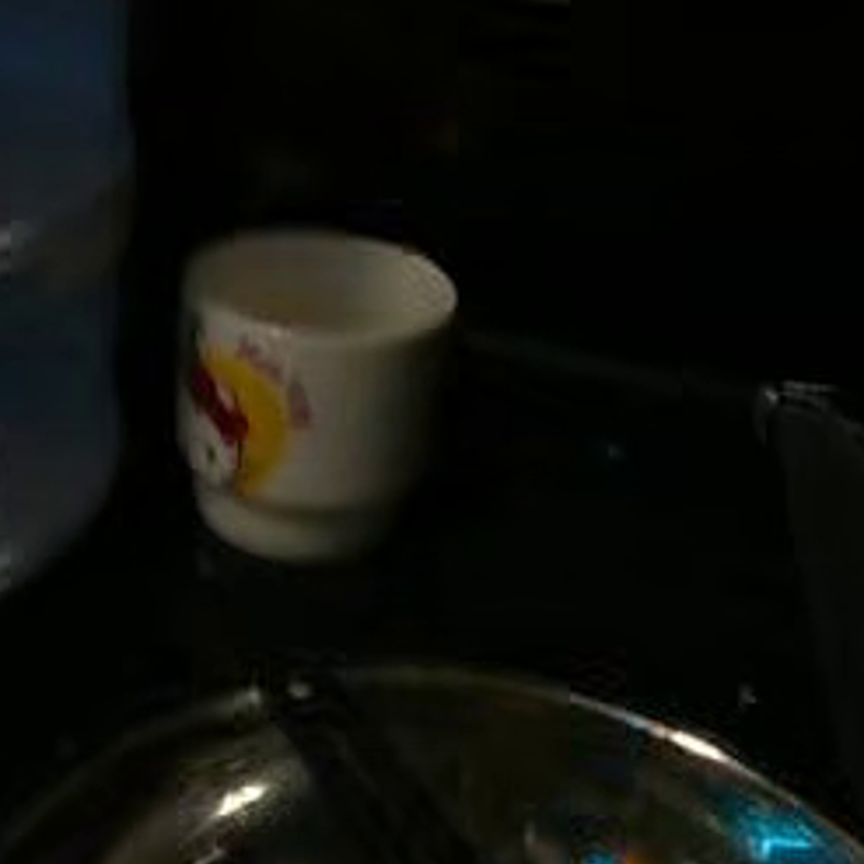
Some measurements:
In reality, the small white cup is 8.0 cm wide.
